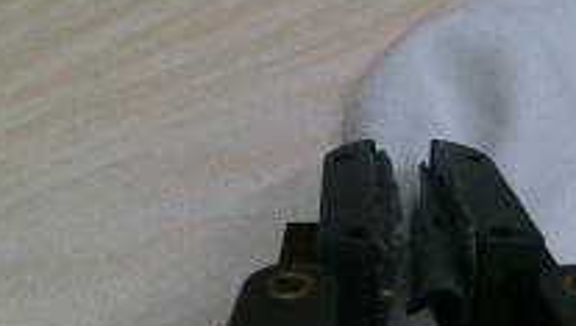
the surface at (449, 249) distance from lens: 80 mm
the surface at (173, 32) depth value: 134 mm
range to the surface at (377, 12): 134 mm
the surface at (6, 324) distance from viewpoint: 109 mm
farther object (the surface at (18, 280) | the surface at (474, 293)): the surface at (18, 280)
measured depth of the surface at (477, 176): 84 mm
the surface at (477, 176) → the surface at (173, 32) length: 77 mm
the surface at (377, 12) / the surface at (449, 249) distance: 70 mm
